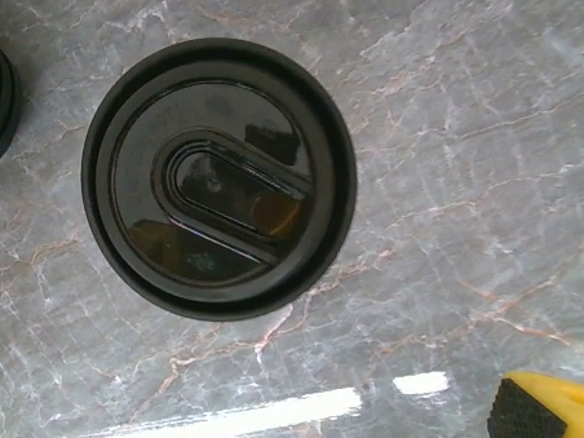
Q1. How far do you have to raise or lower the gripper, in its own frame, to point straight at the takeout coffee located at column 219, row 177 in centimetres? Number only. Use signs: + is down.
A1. -1.3

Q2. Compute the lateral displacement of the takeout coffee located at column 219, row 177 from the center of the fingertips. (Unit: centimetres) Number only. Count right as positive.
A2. -0.6

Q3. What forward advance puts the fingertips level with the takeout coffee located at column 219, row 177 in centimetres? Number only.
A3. 7.1

